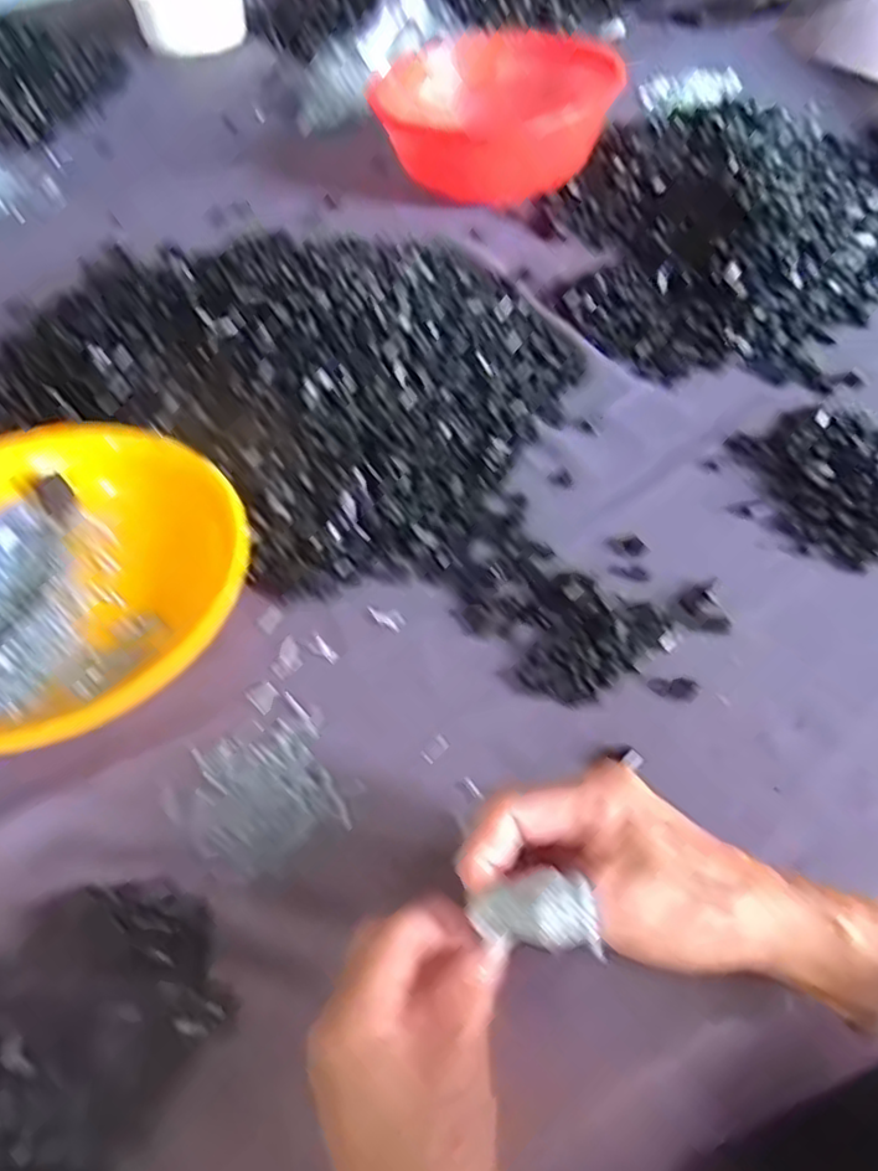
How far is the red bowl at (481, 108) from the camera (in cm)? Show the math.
Endpoints: (367, 90), (623, 90)
Actual span ≈ 25.0 cm
Apparent span = 623 - 367 = 256 px
Focal length ≈ 830 px
Depth = focal length × actual span / apparent span = 830 × 25.0 / 256 = 81.1 cm
